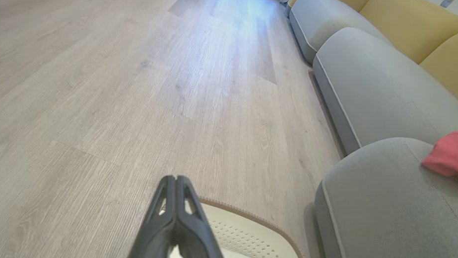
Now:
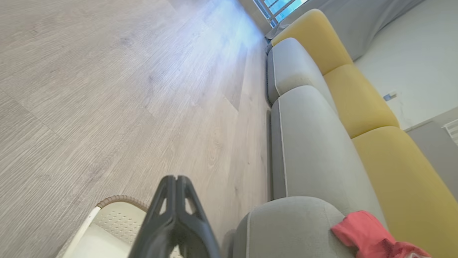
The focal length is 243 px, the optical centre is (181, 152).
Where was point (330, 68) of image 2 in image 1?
[363, 1]
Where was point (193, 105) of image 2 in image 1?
[227, 95]
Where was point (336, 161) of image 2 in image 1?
[406, 93]
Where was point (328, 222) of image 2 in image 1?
[416, 158]
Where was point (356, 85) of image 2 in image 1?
[402, 5]
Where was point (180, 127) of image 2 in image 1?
[221, 120]
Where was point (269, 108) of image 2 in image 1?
[309, 69]
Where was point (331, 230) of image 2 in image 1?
[423, 165]
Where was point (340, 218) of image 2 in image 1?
[429, 149]
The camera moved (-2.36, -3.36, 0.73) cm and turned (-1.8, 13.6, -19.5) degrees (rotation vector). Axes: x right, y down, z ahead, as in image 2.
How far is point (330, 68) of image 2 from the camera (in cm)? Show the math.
Same point in image 1: (363, 1)
Lens distortion: too large to triangulate
Depth by eye ~ 259.7 cm
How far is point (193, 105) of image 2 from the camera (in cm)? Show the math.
Same point in image 1: (227, 95)
Lens distortion: small
Without the rotation = (227, 95) rotated by (1.8, -13.6, 19.5) degrees = (187, 97)
Shift in y = 97 - 105 = -8 px, too small to triangulate
Depth by eye ~ 108.2 cm
